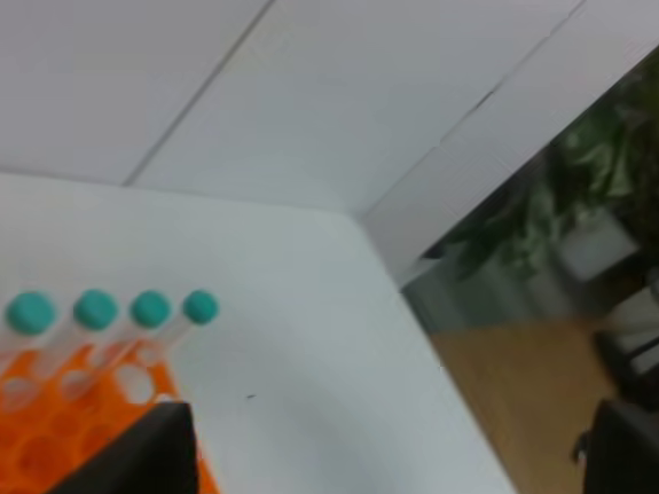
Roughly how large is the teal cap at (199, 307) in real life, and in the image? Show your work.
Physical size ≈ 2.0 cm
Edge pixels: (189, 318), (212, 295)
Size in pixels = sqrt((212 - 189)^2 + (318 - 295)^2) = 33 px
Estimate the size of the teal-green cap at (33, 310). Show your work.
Physical size ≈ 2.1 cm
Edge pixels: (14, 329), (47, 297)
Size in pixels = sqrt((47 - 14)^2 + (329 - 297)^2) = 46 px
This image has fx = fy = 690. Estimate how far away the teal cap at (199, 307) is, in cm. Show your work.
Distance from the camera = focal length * physical size / size in pixels = 690 * 2.0 / 33 = 41.8 cm
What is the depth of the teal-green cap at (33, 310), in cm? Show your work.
Distance from the camera = focal length * physical size / size in pixels = 690 * 2.1 / 46 = 31.5 cm
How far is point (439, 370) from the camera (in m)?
0.840
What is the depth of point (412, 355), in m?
0.813
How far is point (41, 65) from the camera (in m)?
0.468
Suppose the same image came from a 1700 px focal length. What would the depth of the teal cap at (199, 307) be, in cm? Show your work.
Distance from the camera = focal length * physical size / size in pixels = 1700 * 2.0 / 33 = 103.0 cm
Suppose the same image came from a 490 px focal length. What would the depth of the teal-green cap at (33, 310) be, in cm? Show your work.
Distance from the camera = focal length * physical size / size in pixels = 490 * 2.1 / 46 = 22.4 cm
